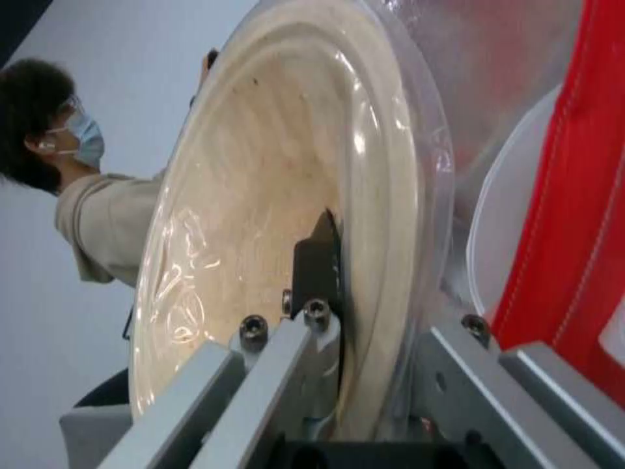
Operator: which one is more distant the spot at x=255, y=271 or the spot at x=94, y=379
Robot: spot at x=94, y=379
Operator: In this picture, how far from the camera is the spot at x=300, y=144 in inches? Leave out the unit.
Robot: 6.8
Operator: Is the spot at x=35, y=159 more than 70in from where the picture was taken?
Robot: no
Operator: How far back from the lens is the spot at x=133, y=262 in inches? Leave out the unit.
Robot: 32.2
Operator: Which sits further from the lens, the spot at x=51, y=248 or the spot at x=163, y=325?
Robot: spot at x=51, y=248
